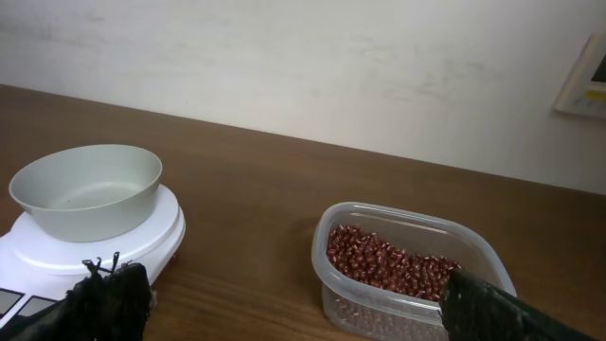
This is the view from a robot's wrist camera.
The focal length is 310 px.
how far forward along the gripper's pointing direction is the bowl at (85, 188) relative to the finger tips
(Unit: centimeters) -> 21.8 centimeters ahead.
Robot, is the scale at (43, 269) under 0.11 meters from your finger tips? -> No.
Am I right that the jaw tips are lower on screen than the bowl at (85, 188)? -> Yes.
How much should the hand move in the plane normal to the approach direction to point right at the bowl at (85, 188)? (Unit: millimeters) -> In the tool frame, pointing the fingers straight at the bowl at (85, 188) calls for a shift of 234 millimeters to the left and 85 millimeters down.
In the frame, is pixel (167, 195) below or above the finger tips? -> Pixel (167, 195) appears above the finger tips in the frame.
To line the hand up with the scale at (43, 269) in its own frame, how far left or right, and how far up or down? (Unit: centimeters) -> You'd move 21.3 centimeters to the left and 10.8 centimeters down.
